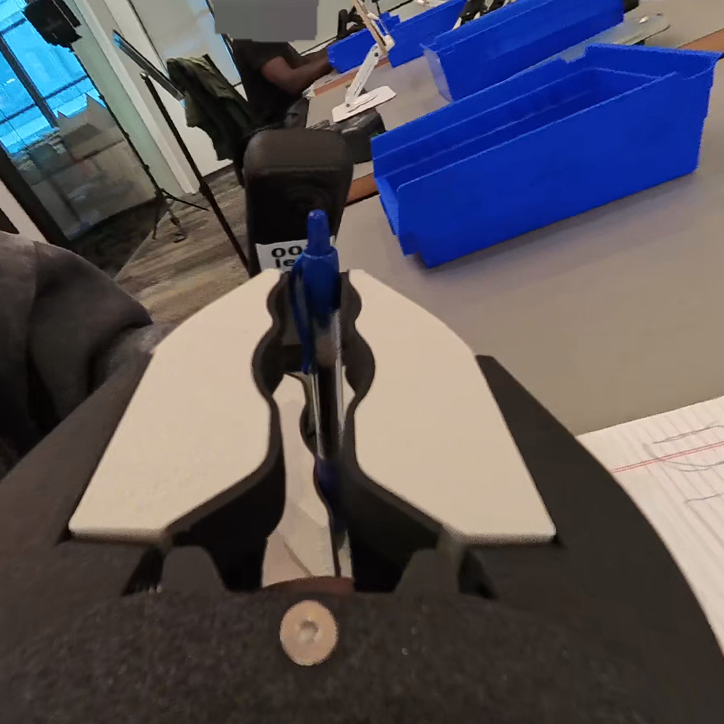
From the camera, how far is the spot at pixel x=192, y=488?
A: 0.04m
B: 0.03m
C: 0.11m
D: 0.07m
D
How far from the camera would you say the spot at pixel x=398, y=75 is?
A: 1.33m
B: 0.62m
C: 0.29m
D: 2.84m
A
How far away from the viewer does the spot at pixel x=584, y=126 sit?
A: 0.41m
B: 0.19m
A
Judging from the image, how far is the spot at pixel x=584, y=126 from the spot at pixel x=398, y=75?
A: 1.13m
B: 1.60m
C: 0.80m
A
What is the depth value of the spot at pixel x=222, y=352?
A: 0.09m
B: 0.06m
A
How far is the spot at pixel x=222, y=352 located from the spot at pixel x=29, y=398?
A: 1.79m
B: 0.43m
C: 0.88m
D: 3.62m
B
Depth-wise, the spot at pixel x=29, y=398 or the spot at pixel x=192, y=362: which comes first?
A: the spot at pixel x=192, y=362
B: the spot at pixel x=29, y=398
A
